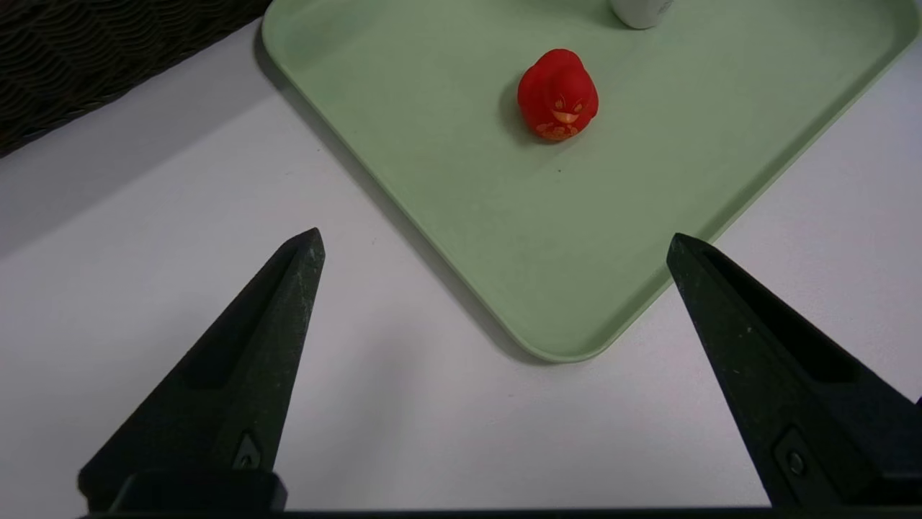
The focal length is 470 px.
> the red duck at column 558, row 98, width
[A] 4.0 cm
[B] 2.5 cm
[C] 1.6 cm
[A]
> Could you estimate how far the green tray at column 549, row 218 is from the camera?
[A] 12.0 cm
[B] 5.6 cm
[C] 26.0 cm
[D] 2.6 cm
[C]
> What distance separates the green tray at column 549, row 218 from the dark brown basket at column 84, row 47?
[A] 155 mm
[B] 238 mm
[B]
